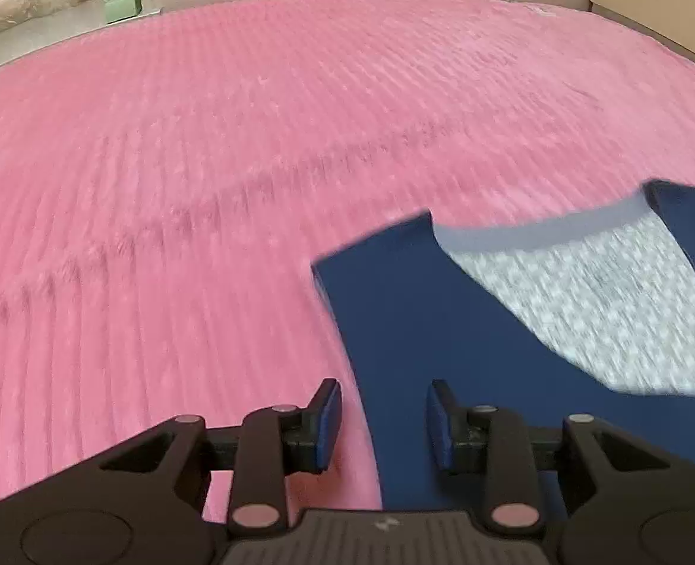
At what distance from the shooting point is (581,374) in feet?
0.522

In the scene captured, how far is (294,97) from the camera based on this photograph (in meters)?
0.324

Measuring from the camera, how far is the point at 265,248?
0.212m

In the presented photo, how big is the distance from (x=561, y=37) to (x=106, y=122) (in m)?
0.586

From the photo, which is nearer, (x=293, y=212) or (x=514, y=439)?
(x=514, y=439)

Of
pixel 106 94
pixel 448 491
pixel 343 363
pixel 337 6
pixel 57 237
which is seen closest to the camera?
pixel 448 491

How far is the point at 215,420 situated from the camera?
0.152 metres

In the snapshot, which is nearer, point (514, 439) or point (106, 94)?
point (514, 439)

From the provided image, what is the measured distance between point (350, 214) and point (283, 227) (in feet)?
0.118

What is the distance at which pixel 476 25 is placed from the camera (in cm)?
50.0

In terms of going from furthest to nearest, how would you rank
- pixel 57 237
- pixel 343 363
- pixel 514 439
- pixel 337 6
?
1. pixel 337 6
2. pixel 57 237
3. pixel 343 363
4. pixel 514 439

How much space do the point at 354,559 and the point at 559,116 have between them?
368mm

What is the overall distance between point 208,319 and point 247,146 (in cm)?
14.0

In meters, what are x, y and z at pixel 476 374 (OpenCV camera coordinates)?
(0.049, 0.035, 0.161)

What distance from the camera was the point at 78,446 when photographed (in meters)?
0.140

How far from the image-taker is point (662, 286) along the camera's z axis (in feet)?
0.632

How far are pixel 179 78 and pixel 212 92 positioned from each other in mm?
63

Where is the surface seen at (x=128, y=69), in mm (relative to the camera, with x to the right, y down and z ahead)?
(-242, -227, 393)

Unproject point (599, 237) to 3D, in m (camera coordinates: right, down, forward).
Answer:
(0.141, -0.026, 0.219)

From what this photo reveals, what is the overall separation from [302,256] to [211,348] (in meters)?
0.063

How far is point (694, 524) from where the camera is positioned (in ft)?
0.145

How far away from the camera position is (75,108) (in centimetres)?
33.8

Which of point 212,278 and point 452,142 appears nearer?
point 212,278
